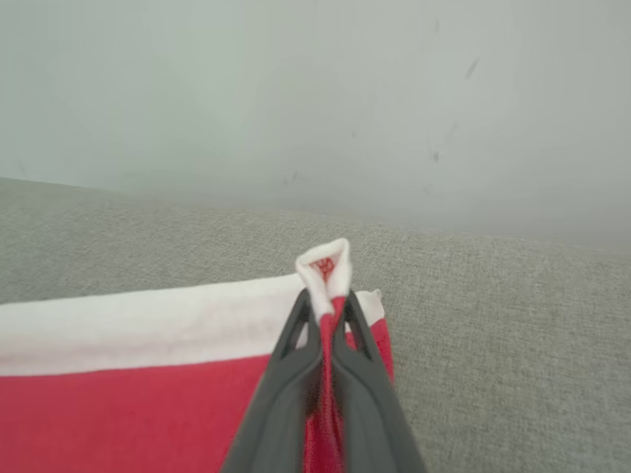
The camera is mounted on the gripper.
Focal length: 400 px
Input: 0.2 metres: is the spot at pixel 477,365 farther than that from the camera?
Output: no
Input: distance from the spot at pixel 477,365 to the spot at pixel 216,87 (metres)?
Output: 0.466 metres
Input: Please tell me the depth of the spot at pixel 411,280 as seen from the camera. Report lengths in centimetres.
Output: 15.1 centimetres
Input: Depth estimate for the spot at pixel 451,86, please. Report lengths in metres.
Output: 0.383 metres
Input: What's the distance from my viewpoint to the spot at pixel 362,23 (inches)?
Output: 14.9 inches
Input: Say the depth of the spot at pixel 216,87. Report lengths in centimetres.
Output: 49.2 centimetres
